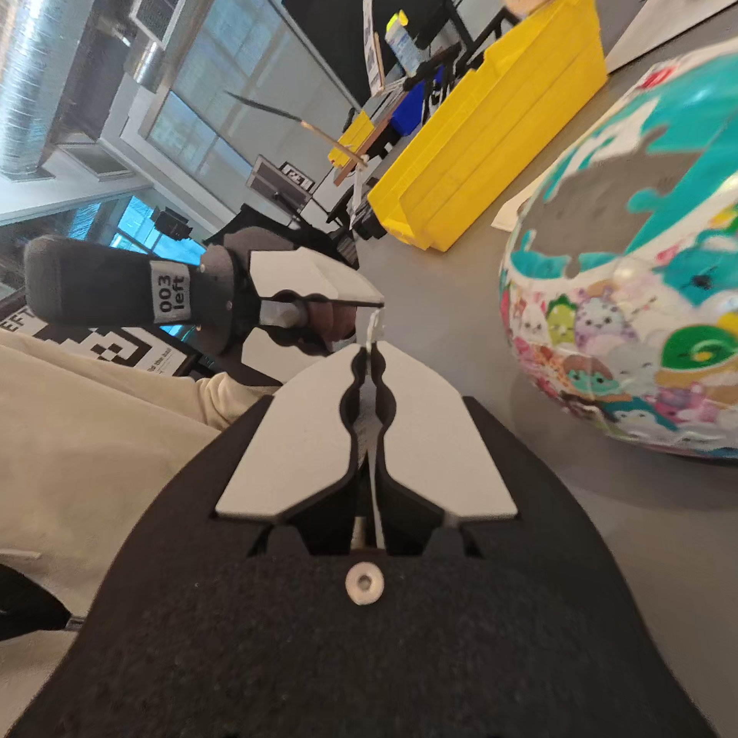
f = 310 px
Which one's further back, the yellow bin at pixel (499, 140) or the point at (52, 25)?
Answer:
point at (52, 25)
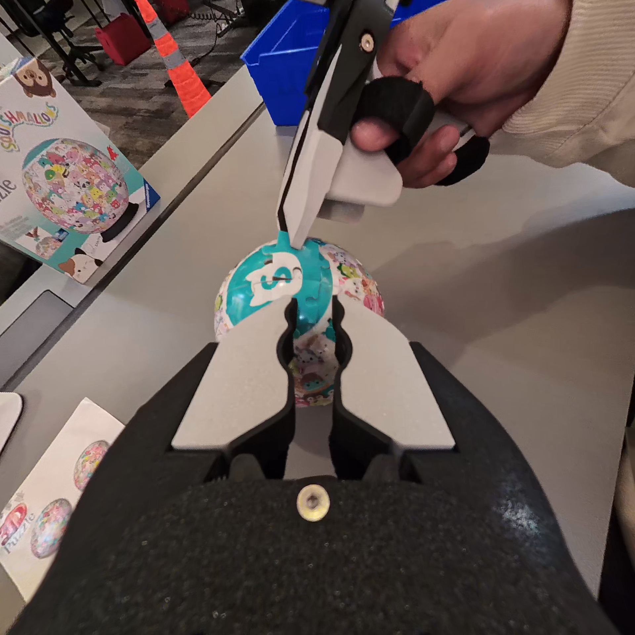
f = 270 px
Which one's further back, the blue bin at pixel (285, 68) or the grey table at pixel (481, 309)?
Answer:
blue bin
